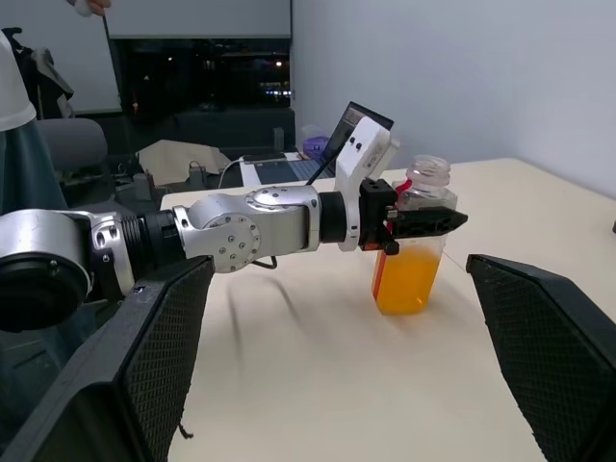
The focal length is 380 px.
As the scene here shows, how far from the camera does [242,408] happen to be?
30.1 cm

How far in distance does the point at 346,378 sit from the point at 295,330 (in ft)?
0.24

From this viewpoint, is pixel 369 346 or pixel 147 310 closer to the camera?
pixel 147 310

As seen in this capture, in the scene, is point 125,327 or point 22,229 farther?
point 22,229

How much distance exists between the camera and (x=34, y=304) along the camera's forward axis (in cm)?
24.0

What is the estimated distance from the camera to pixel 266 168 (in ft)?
3.74

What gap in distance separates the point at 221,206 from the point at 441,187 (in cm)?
20.0

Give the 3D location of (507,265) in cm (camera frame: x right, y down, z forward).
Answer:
(4.8, 0.8, 8.8)

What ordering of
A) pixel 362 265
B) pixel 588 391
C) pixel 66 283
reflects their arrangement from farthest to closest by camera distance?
pixel 362 265 → pixel 66 283 → pixel 588 391

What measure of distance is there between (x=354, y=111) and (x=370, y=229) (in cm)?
89.5

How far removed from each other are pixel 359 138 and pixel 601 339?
0.29 meters

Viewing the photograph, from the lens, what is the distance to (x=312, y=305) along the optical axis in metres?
0.41

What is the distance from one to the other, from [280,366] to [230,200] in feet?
0.50

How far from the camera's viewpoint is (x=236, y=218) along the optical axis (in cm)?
30.2

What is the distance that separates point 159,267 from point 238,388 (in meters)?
0.12

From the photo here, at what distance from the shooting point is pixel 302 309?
1.337 ft

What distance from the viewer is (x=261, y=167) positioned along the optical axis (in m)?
1.14

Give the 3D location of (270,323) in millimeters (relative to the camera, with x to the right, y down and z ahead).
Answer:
(-33, 94, 388)

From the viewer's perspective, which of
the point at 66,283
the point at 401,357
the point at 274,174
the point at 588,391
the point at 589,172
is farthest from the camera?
the point at 274,174

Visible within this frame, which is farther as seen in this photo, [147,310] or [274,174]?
[274,174]

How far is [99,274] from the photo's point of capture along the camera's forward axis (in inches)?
10.68

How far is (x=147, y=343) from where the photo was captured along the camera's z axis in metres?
0.06

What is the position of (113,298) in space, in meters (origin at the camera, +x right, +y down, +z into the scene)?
(-0.143, 0.050, 0.284)
